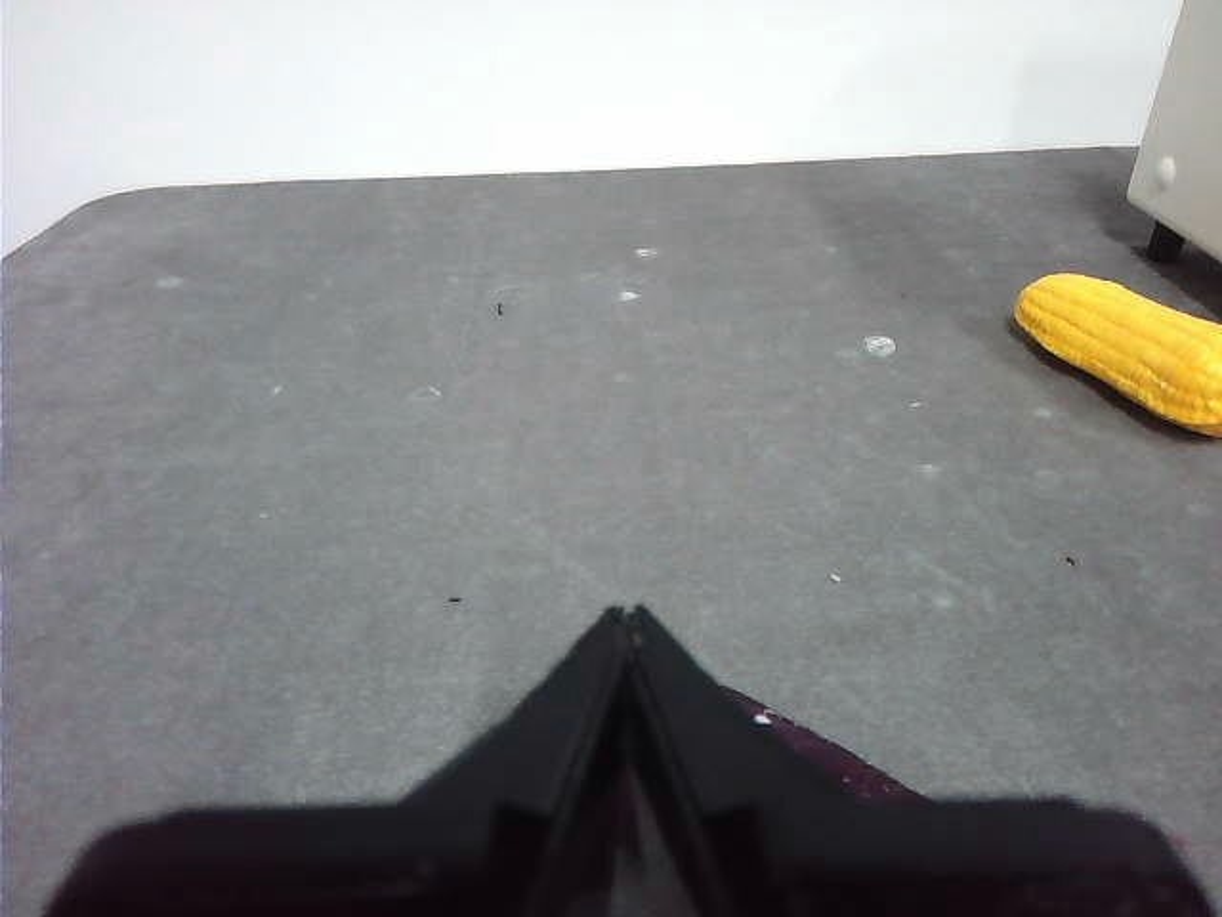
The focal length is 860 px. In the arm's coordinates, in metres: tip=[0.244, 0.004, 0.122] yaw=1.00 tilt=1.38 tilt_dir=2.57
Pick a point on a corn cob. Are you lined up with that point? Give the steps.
Corn cob: pixel (1127, 348)
Going straight down, the gripper lands: below the picture
Gap right in the picture ≈ 0.220 m
Gap up in the picture ≈ 0.261 m
Picture right, in the arm's axes = (cos(yaw), sin(yaw)) = (cos(1.00), sin(1.00)) = (0.540, 0.841)
Picture up, in the arm's axes = (-sin(yaw), cos(yaw)) = (-0.841, 0.540)
Move = gap right × picture right + gap up × picture up = 0.220 × (0.540, 0.841) + 0.261 × (-0.841, 0.540) = (-0.101, 0.326) m
Target = tip + move = (0.244, 0.004) + (-0.101, 0.326) = (0.143, 0.330) m
Length of the move = √((-0.101)² + 0.326²) = 0.341 m
Lined up (within 0.02 m)? 0.341 ≥ 0.02, so no
